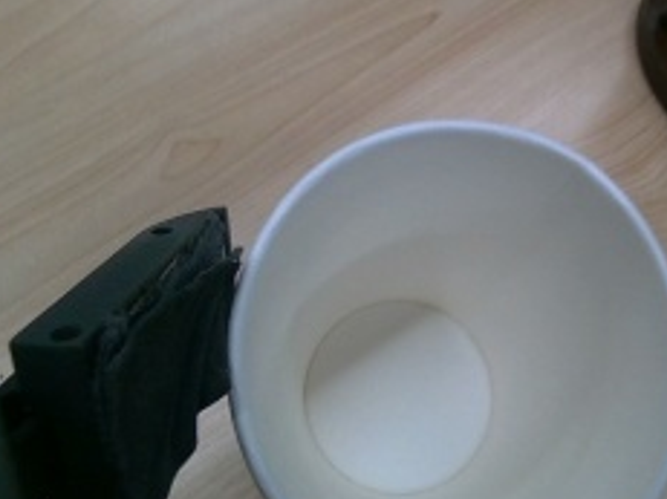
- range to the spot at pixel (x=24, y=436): 6.7 cm
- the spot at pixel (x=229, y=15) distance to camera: 22.5 cm
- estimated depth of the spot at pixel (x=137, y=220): 20.0 cm
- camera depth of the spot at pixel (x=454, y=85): 21.6 cm
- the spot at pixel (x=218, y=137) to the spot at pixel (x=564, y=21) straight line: 13.5 cm
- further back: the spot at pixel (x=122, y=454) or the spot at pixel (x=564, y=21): The spot at pixel (x=564, y=21)
